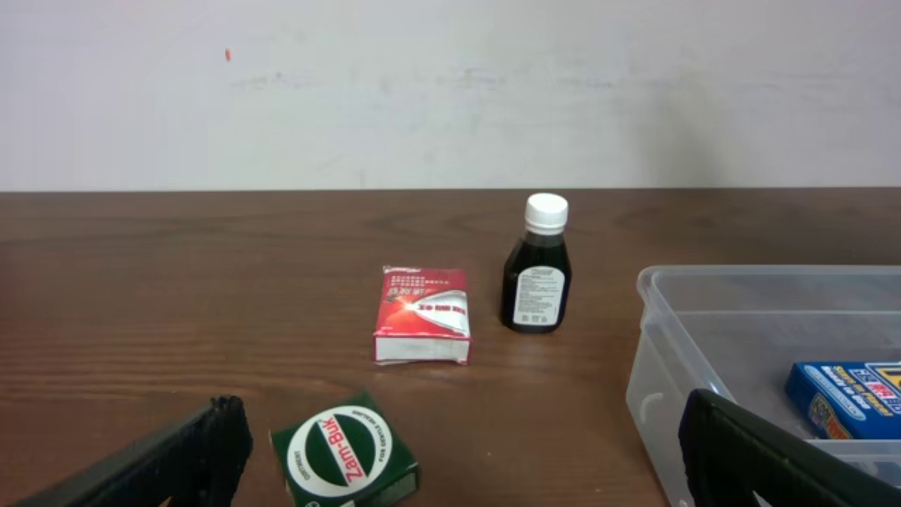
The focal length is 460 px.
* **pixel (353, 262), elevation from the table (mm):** 0
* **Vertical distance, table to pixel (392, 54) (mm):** 168
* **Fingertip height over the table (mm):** 168
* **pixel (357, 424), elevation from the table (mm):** 27
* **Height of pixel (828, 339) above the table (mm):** 49
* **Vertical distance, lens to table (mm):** 246
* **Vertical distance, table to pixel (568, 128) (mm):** 85
